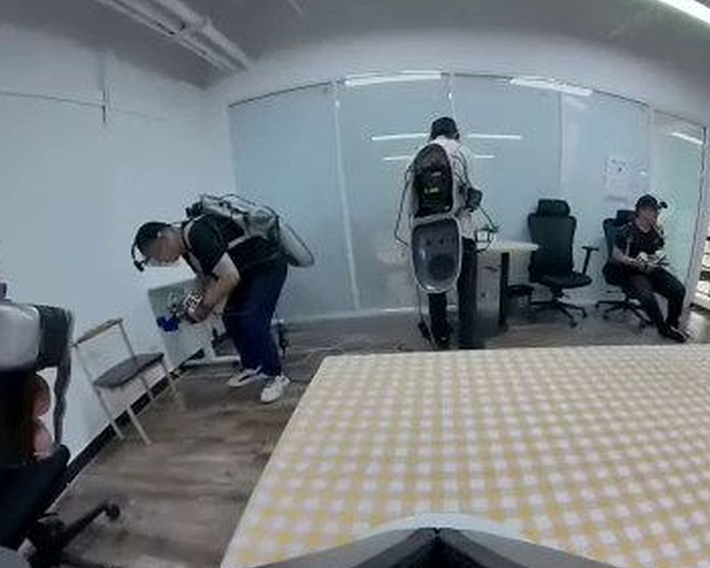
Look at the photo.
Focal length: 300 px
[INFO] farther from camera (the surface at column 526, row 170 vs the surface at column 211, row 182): surface at column 211, row 182
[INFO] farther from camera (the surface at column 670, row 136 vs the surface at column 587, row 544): surface at column 670, row 136
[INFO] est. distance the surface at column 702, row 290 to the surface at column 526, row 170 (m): 3.20
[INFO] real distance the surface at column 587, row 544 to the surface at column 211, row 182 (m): 3.61
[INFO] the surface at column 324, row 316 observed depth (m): 3.30
